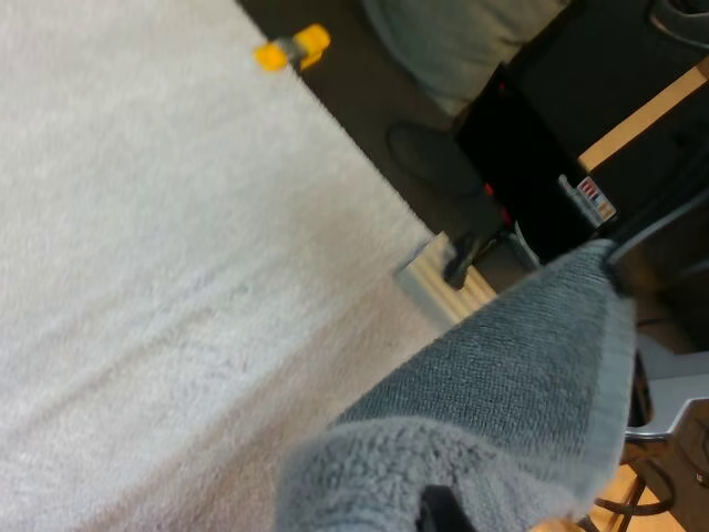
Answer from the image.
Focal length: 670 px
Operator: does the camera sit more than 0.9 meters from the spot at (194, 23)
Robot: no
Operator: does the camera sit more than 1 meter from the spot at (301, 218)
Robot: no
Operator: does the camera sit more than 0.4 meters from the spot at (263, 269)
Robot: yes
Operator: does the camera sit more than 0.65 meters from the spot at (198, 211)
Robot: no
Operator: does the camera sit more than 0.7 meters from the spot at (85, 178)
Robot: no
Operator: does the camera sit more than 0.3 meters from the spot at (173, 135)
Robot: yes
